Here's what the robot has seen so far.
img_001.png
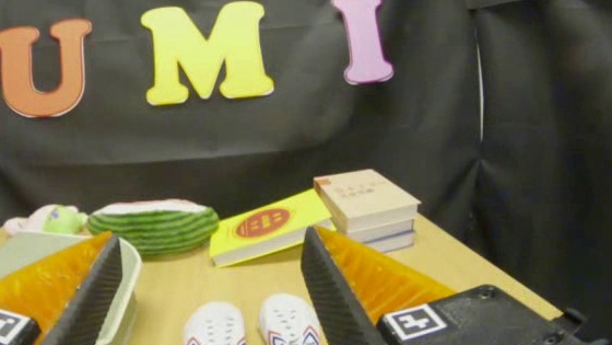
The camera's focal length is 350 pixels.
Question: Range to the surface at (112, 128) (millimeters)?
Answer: roughly 849 millimeters

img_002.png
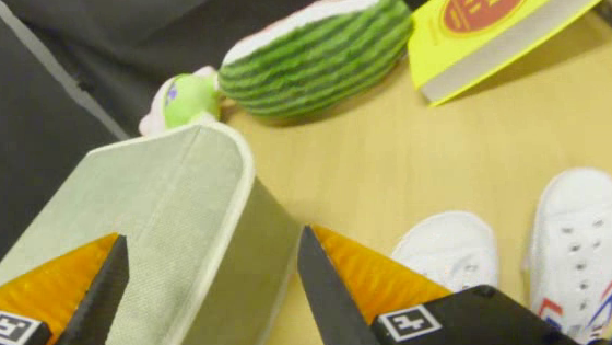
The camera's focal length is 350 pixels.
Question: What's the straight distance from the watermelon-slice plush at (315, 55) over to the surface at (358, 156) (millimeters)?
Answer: roughly 150 millimeters

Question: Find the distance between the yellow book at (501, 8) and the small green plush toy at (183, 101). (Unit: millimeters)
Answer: roughly 489 millimeters

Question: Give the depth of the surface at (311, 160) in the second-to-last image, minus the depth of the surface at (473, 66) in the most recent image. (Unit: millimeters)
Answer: 683 millimeters

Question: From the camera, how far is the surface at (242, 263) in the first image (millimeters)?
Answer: roughly 774 millimeters

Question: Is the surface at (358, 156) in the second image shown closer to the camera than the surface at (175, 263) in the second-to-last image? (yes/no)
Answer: yes

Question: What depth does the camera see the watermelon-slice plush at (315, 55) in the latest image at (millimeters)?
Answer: roughly 408 millimeters

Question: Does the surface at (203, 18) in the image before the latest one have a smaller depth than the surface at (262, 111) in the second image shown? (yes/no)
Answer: no

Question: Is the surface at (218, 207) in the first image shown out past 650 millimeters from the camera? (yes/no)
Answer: yes

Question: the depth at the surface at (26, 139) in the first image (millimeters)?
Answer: roughly 782 millimeters

